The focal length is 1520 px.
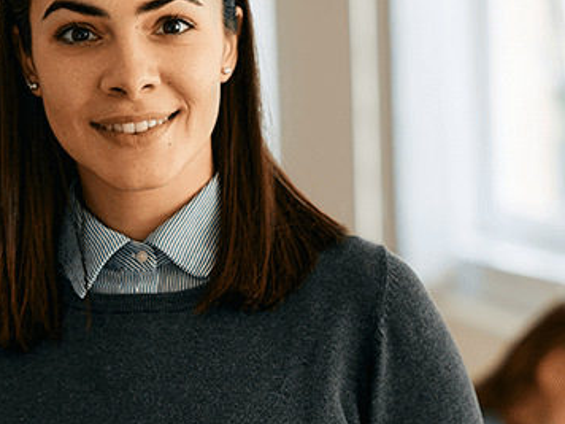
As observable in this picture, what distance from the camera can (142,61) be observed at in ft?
3.40

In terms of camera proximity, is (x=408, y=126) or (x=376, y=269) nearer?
(x=376, y=269)

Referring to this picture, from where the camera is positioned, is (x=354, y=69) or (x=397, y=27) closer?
(x=354, y=69)

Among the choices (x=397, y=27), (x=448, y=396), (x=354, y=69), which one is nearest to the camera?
(x=448, y=396)

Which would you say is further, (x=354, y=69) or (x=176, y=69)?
(x=354, y=69)

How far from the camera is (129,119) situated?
3.43ft

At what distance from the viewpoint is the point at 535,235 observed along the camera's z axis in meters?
4.97

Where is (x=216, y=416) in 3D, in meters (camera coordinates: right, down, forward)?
(-0.05, 0.14, 1.04)

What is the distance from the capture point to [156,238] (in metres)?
1.08

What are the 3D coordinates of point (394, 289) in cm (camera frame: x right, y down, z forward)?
(8, 5, 105)

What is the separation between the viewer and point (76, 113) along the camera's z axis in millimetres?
1053

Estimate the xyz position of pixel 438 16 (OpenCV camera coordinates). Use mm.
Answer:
(491, -613, 4885)

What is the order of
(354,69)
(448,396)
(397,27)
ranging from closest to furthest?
(448,396)
(354,69)
(397,27)

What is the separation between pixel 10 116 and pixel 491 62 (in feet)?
13.4

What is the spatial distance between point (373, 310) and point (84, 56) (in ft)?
0.87

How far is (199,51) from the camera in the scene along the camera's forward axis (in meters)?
1.06

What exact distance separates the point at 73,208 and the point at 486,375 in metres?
1.61

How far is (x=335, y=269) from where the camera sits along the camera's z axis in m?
1.07

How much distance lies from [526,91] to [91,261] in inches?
164

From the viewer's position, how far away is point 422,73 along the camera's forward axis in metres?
4.85

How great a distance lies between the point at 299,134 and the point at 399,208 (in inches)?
74.8

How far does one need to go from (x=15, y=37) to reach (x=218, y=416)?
0.31 meters

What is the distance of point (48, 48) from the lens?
1.06 m
